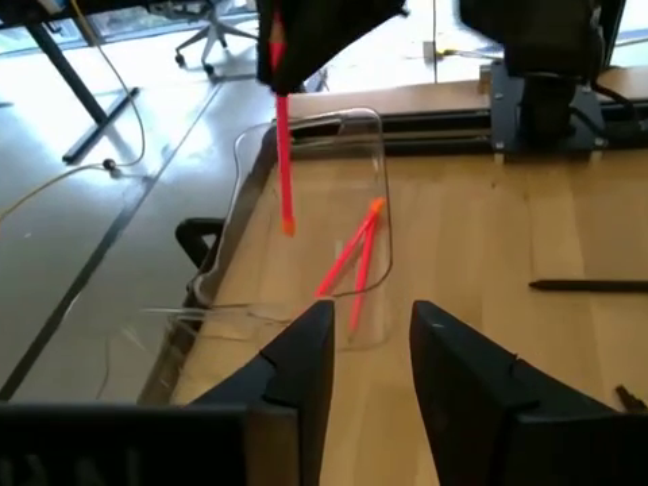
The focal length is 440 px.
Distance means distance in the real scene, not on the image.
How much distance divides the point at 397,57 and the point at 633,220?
7.561 ft

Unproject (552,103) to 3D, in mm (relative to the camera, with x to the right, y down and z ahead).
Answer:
(257, -157, 483)

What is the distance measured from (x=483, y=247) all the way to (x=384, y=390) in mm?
186

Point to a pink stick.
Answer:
(284,150)

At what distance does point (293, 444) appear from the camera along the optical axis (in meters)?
0.057

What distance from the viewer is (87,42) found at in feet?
11.898

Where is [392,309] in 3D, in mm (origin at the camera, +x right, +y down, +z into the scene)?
(68, 67, 435)

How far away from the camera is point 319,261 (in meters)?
0.497

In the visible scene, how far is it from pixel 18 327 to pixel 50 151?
1.442 meters

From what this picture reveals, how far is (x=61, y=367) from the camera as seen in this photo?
1.614 m

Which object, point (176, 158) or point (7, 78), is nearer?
point (176, 158)

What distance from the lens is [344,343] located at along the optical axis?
422mm

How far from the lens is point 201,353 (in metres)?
0.454

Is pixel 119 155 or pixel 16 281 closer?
pixel 16 281

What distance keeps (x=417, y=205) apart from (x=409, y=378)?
0.216 m

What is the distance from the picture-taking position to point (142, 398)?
1.361 ft

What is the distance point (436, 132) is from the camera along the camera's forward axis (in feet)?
1.926

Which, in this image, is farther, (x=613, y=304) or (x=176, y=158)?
(x=176, y=158)

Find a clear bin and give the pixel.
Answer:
[374, 135]
